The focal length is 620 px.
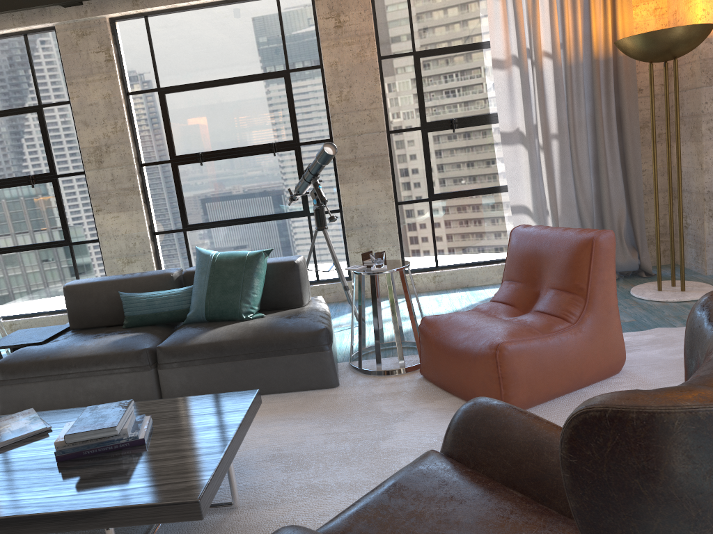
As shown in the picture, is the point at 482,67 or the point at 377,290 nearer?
the point at 377,290

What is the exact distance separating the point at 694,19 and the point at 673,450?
15.9 feet

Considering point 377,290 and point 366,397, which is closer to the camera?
point 366,397

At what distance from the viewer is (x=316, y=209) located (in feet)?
15.8

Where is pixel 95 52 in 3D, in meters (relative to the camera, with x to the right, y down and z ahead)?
(-2.24, -1.85, 5.31)

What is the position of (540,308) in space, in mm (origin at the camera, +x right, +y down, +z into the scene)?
(960, 216, 3218)

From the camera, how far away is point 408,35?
5.21m

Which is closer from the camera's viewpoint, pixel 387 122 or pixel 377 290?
pixel 377 290

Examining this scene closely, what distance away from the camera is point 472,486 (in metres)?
1.58

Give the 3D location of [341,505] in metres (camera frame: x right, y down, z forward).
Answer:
(-0.06, 0.90, 2.32)

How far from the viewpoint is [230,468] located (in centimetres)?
235

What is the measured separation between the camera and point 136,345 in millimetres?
3629

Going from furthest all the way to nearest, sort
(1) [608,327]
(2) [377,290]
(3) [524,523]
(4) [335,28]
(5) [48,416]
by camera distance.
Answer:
(4) [335,28] > (2) [377,290] > (1) [608,327] > (5) [48,416] > (3) [524,523]

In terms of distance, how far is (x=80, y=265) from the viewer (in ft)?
18.9

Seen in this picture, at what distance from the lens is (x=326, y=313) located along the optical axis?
3892 mm

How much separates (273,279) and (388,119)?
2098 millimetres

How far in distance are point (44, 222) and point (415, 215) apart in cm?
341

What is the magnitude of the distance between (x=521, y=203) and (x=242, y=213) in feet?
8.06

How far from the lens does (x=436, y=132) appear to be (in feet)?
17.6

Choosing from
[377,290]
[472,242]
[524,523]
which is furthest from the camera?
[472,242]

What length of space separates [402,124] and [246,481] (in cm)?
361

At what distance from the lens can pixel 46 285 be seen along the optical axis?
5.81m

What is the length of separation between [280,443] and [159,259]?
3.29 metres
